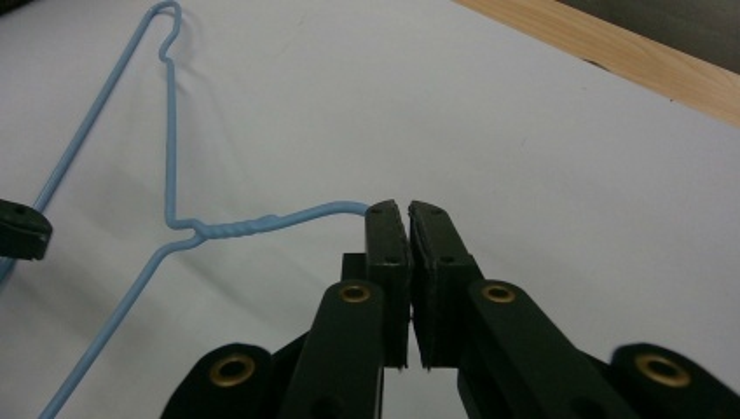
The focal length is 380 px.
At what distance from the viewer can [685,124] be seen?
24.4cm

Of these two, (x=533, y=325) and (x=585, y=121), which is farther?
(x=585, y=121)

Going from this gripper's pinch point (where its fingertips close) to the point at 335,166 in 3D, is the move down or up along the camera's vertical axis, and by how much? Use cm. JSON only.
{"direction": "up", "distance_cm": 3.1}

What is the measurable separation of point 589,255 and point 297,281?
0.149 metres

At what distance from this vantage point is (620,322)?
7.05 inches

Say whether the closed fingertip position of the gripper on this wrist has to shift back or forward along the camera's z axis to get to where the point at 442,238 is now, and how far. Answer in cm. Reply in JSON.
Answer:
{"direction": "back", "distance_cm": 2.7}

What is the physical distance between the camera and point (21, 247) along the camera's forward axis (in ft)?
0.466

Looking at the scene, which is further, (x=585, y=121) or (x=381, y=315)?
(x=585, y=121)

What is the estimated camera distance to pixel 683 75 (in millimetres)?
298

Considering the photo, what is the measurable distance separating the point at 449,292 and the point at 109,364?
0.161 m

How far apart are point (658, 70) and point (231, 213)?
1.112ft

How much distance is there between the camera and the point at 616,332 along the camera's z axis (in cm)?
17.7

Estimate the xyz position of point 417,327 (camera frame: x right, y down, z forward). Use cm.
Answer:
(1.1, 2.7, 8.5)

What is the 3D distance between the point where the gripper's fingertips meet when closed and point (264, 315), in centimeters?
9.4

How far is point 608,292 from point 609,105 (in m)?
0.133

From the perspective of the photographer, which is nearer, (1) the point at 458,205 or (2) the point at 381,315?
(2) the point at 381,315

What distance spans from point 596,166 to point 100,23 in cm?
34.7

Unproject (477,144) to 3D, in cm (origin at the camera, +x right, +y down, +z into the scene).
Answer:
(6.5, -3.9, 22.9)

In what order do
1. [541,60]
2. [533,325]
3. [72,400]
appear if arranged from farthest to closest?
[541,60]
[72,400]
[533,325]

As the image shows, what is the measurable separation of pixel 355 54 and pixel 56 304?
0.727ft

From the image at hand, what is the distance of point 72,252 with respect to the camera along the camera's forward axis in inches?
7.27

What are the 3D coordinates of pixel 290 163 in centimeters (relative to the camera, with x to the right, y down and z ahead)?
(-4.5, -2.6, 21.6)

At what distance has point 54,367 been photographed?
15.9cm

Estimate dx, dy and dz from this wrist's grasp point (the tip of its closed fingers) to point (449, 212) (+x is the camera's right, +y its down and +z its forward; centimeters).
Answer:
(3.4, -0.5, 9.3)

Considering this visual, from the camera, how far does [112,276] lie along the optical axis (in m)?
0.179

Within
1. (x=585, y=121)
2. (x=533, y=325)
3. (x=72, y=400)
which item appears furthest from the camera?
(x=585, y=121)

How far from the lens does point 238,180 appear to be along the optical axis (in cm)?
20.9
